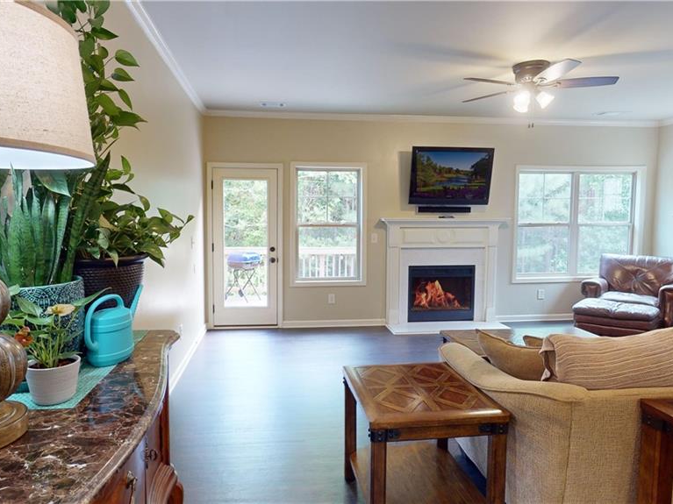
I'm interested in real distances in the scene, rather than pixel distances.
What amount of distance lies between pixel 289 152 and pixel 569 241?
12.5 ft

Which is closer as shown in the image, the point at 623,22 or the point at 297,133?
the point at 623,22

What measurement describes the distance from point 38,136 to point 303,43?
2578mm

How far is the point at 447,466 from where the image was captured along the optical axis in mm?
2008

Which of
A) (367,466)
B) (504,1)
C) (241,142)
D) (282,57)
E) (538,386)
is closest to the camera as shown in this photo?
(538,386)

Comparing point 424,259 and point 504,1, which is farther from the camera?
point 424,259

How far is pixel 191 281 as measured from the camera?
13.3 ft

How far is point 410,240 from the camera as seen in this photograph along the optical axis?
523cm

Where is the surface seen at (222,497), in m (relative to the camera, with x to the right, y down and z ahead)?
(-0.55, 1.19, 2.00)

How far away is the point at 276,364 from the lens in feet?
12.6

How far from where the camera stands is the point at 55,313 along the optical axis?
1.00 m

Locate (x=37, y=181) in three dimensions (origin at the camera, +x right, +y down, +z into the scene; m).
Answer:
(-0.86, -0.20, 1.17)

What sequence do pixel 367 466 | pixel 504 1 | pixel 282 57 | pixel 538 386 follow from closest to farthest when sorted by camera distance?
pixel 538 386
pixel 367 466
pixel 504 1
pixel 282 57

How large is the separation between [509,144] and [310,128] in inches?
99.9

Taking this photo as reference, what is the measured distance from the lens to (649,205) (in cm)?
564

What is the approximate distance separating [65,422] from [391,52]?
3047 millimetres

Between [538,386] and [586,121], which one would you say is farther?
[586,121]

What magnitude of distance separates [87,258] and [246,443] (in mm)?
1608

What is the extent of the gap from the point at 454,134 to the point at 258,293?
3.15m

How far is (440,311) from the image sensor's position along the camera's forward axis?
5.42m

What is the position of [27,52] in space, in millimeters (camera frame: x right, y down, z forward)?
(-513, -332, 678)

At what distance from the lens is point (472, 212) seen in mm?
5389

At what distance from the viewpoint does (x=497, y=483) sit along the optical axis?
1544mm
